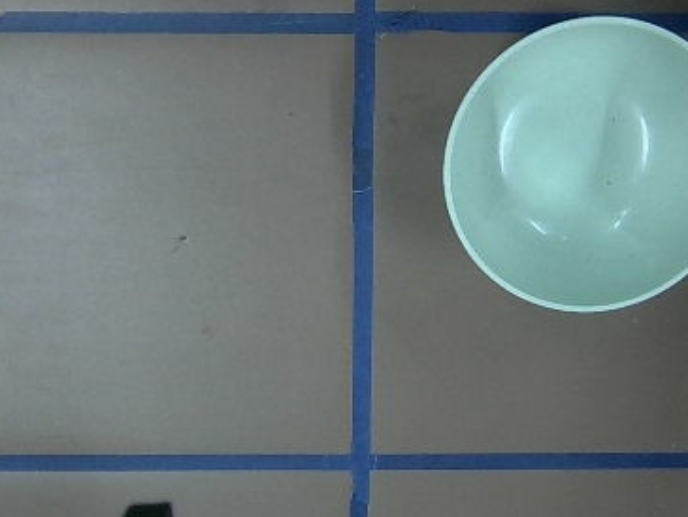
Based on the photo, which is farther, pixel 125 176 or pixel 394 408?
pixel 394 408

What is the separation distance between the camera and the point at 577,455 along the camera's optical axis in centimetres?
49.1

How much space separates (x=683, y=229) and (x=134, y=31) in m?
0.28

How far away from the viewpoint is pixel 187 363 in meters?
0.48

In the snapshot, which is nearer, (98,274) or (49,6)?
(49,6)

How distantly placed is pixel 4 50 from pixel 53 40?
2.5 cm

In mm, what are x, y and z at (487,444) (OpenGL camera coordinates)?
(79, -102, -490)

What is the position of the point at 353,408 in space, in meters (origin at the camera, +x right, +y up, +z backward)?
(0.005, -0.081, -0.484)

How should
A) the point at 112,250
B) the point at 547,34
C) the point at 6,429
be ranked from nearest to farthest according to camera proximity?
1. the point at 547,34
2. the point at 112,250
3. the point at 6,429

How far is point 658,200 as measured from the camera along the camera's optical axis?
16.84 inches

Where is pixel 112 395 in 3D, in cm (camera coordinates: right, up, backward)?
(-12.5, -7.3, -48.4)

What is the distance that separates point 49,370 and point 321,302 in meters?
0.15

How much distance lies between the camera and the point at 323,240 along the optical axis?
0.46m

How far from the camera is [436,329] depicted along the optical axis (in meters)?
0.47

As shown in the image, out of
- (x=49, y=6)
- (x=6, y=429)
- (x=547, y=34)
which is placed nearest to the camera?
(x=547, y=34)

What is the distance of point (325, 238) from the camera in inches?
17.96

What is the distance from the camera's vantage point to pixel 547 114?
432mm

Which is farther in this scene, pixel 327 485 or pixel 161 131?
pixel 327 485

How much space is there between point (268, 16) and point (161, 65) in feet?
0.19

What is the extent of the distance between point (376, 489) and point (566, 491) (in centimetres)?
10.7

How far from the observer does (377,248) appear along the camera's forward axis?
0.46m

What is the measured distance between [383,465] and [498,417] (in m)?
0.07

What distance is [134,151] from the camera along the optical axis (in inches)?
17.47
